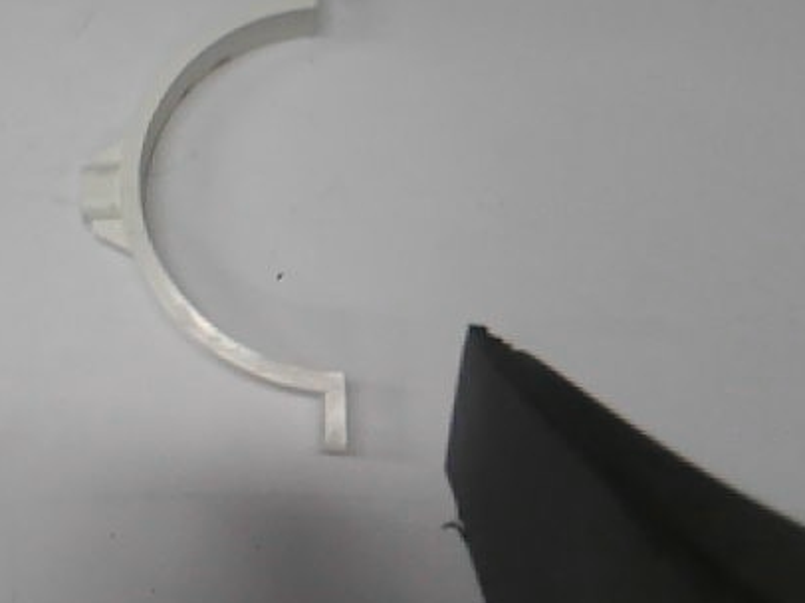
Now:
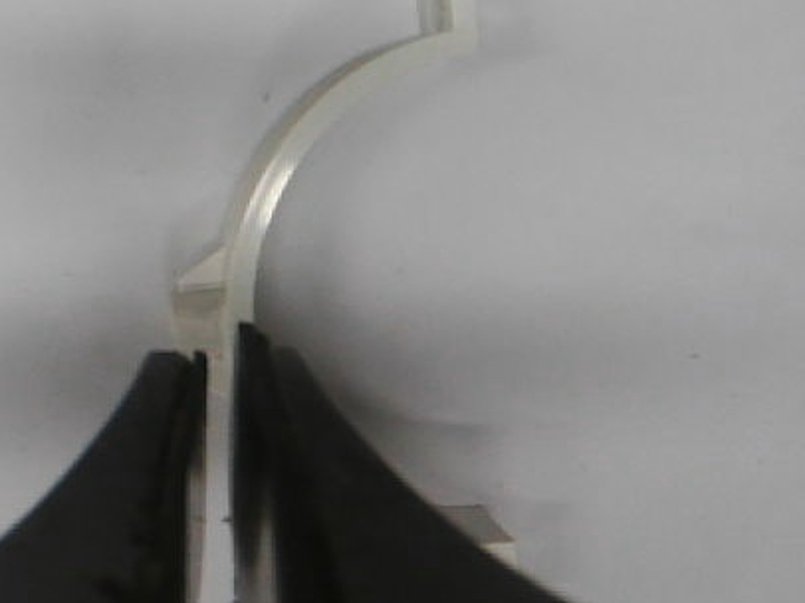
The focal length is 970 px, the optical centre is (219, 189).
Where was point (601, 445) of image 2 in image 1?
out of view
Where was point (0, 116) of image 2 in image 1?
[771, 76]
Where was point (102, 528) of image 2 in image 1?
on the gripper
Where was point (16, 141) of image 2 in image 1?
[783, 95]
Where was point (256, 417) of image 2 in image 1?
on the gripper
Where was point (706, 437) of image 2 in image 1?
out of view
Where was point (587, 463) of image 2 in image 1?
out of view
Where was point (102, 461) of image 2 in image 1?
on the gripper
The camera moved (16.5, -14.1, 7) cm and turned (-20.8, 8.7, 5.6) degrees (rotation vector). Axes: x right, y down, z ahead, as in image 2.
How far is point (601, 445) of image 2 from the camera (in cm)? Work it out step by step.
In image 1: out of view, so can't triangulate
Depth by eye ≈ 24.3 cm
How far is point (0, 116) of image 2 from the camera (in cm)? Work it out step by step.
In image 1: (771, 76)
Lens distortion: small
Without the rotation = (771, 76) rotated by (20.8, -8.7, -5.6) degrees = (612, -343)
Parallax in x = 612 - 0 = 612 px
Pixels from centre = 612 - 219 = 393 px
Depth = (focal length · move right - pixels from centre · move ahead) / parallax = (970 · 16.5 - 393 · 7) / 612 = (16005 - 2751) / 612 = 13254 / 612 = 21.7 cm
